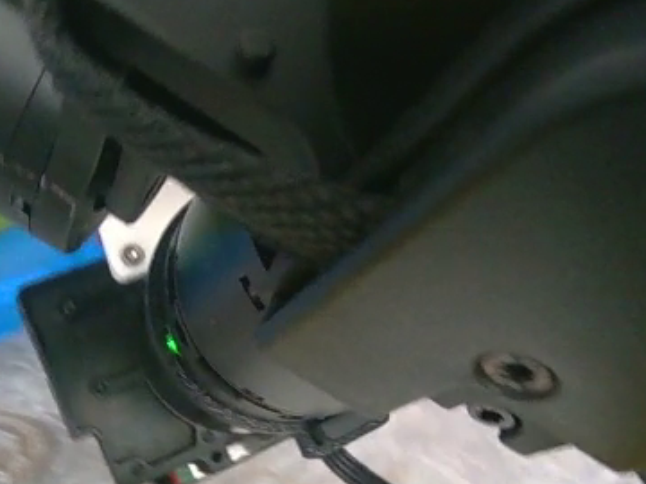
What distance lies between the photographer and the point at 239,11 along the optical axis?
0.077 meters

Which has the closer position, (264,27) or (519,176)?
(519,176)

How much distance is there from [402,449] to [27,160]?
0.335m

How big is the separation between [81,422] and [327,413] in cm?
7.2

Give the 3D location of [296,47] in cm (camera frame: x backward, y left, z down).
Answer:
(-7.8, 0.3, -2.1)

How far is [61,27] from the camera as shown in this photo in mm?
74

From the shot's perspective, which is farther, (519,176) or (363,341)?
(363,341)

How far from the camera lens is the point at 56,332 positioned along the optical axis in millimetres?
177

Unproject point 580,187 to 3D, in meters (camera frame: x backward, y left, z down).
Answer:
(-0.046, -0.016, -0.003)

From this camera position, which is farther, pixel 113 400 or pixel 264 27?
pixel 113 400

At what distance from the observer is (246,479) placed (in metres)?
0.375

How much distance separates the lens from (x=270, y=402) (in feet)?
0.444

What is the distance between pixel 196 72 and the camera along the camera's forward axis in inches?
2.93

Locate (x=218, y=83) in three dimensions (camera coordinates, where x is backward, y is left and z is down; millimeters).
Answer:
(-74, 11, -16)

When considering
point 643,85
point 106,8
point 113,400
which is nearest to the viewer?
point 643,85

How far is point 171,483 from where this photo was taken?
0.618ft

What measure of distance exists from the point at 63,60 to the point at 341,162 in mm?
30

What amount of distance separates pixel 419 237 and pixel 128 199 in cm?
6.9

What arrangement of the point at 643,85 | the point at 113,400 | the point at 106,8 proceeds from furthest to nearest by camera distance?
1. the point at 113,400
2. the point at 106,8
3. the point at 643,85

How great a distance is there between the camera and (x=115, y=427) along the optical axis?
0.583 ft

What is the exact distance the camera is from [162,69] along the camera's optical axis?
0.248ft

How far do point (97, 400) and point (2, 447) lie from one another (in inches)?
9.41

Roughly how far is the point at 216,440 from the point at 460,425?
254 mm
